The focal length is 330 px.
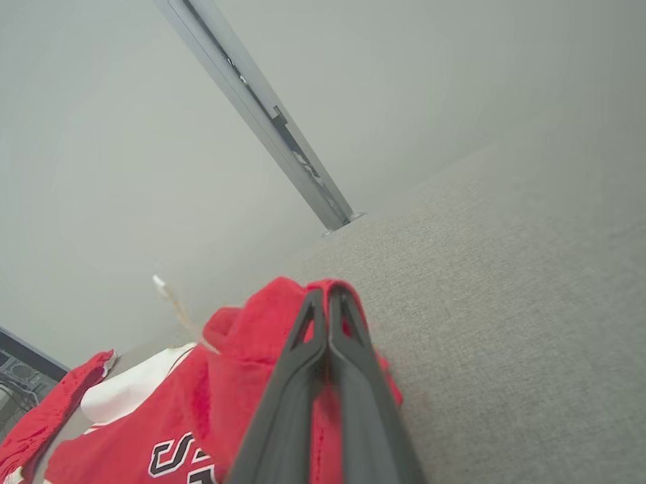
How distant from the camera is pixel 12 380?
124.4cm

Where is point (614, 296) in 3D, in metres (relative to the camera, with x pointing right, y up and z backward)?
(0.145, -0.027, -0.159)

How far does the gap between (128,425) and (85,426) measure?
21.2cm

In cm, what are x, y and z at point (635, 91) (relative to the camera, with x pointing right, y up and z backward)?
(26.3, 12.7, -27.7)

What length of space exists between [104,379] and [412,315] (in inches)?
20.69

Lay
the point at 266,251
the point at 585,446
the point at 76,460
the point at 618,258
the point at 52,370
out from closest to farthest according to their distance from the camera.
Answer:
the point at 585,446
the point at 618,258
the point at 76,460
the point at 266,251
the point at 52,370

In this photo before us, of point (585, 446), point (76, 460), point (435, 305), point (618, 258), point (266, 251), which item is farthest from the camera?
point (266, 251)

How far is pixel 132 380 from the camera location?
0.992 ft

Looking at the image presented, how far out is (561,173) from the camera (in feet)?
0.816

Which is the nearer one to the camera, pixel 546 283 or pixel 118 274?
pixel 546 283

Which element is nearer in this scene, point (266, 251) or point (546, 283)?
point (546, 283)

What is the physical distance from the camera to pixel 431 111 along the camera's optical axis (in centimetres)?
59.5

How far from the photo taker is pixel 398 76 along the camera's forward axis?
1.876ft

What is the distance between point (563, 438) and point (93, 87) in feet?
2.500

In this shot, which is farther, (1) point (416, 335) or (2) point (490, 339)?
(1) point (416, 335)

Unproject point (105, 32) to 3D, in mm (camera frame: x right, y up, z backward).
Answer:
(-349, 337, -547)

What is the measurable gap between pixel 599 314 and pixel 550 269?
39 mm

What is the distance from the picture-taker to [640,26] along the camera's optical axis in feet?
1.677

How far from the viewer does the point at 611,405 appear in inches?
5.08

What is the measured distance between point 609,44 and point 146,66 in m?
0.750

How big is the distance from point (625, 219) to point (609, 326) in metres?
0.074

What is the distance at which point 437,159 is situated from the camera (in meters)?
0.638

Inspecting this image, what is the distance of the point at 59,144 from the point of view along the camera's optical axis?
63.5 centimetres
